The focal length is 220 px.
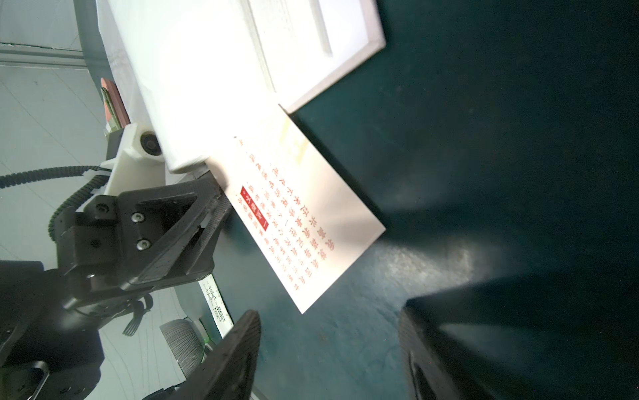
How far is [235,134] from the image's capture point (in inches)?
5.77

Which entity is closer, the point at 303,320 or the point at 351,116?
the point at 351,116

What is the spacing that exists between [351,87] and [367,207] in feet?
0.148

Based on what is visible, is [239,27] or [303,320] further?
[303,320]

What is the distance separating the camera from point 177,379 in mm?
655

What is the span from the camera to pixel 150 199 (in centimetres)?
15.4

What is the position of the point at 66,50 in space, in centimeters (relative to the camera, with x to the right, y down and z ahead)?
(-67.6, -35.8, 58.9)

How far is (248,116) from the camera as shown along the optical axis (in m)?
0.127

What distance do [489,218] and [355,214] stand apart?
48mm

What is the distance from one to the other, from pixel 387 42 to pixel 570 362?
10.3cm

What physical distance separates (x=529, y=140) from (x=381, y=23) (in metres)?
0.054

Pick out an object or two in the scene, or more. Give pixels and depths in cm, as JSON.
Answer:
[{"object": "lifted white page", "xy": [193, 104], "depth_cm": 15.1}]

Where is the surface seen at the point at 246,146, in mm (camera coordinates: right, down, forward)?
(-49, -30, 145)

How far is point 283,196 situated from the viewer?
132 millimetres

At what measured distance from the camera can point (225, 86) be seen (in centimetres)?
12.6

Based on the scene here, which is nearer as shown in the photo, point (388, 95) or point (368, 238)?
point (388, 95)

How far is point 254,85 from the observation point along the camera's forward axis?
0.112 meters

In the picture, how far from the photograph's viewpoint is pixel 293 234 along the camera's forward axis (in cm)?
13.5
